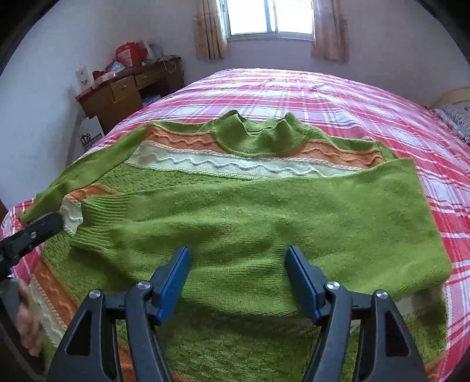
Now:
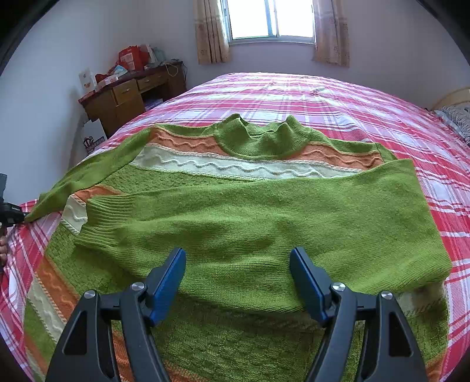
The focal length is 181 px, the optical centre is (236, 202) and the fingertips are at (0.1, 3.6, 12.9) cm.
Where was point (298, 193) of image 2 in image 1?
[297, 193]
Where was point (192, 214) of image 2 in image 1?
[188, 215]
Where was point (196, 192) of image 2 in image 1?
[193, 191]
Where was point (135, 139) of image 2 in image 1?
[130, 136]
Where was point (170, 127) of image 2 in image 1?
[166, 124]
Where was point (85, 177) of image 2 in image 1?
[81, 176]
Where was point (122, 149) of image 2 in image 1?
[118, 147]
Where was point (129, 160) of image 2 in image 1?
[125, 158]
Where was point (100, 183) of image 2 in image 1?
[96, 182]
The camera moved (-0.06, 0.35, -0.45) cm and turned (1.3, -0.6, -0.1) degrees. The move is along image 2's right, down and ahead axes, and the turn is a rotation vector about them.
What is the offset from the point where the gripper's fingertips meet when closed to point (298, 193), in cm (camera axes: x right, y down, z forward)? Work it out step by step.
In image 1: (297, 193)
Lens distortion: small
Without the rotation = (297, 193) rotated by (-1.3, 0.6, 0.1) degrees = (299, 197)
Parallax in y = 197 − 193 = 4 px, too small to triangulate
Estimated depth ≈ 15.3 cm
Right of the camera ≈ 5.4 cm
Down from the camera ≈ -0.8 cm
Offset = (right, down, depth) − fingertips = (5.4, -0.8, 15.3) − (0.1, 3.6, 12.9) = (5.3, -4.4, 2.4) cm
Would the fingertips close on that exact spot? no
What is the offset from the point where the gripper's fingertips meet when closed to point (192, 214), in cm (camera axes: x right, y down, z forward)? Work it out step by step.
In image 1: (188, 215)
Lens distortion: small
Without the rotation = (188, 215) rotated by (-1.3, 0.6, 0.1) degrees = (190, 219)
Parallax in y = 219 − 214 = 5 px, too small to triangulate
Estimated depth ≈ 14.8 cm
Right of the camera = (x − centre x) × depth ÷ focal length = (192 − 236) × 14.8 ÷ 181 = -3.6 cm
Down from the camera = (y − centre y) × depth ÷ focal length = (214 − 202) × 14.8 ÷ 181 = 1.0 cm
Offset = (right, down, depth) − fingertips = (-3.6, 1.0, 14.8) − (0.1, 3.6, 12.9) = (-3.7, -2.6, 1.9) cm
Would the fingertips close on that exact spot? no
